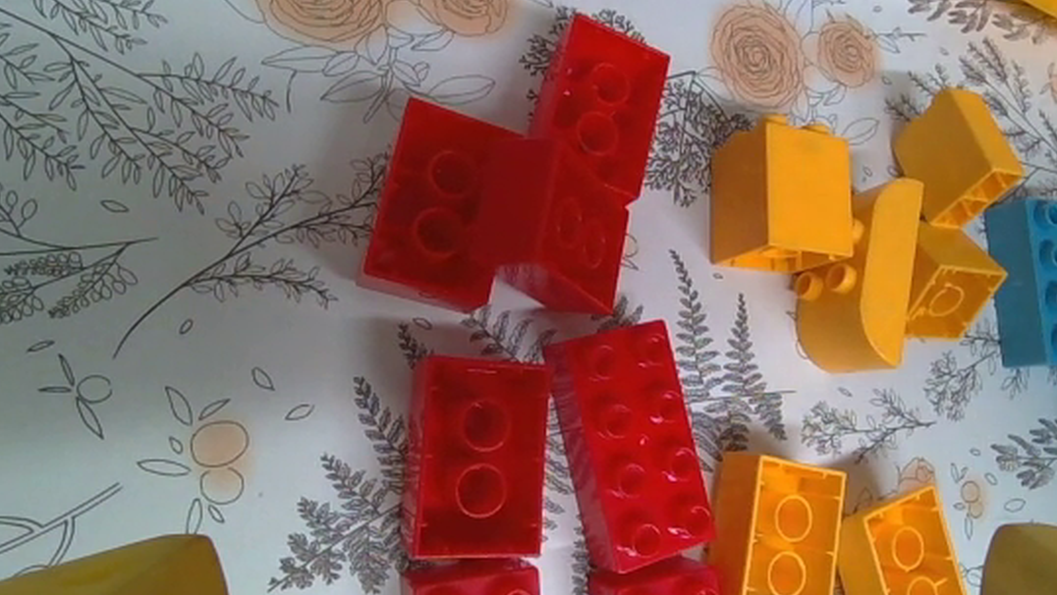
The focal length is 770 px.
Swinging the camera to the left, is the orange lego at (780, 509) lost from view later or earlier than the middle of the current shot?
Earlier.
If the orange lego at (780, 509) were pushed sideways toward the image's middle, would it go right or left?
Left.
